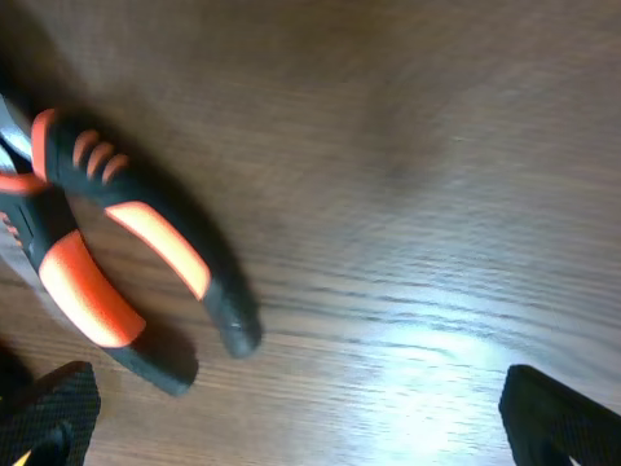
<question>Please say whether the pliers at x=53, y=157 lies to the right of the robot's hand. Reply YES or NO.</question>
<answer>NO</answer>
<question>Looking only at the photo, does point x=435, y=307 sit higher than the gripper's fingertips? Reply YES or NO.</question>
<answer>YES.</answer>
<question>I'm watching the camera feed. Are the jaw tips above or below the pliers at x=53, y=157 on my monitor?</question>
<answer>In the photo, the jaw tips are below the pliers at x=53, y=157.</answer>
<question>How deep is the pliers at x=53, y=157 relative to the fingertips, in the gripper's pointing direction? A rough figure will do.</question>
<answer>Around 4 cm to go.</answer>
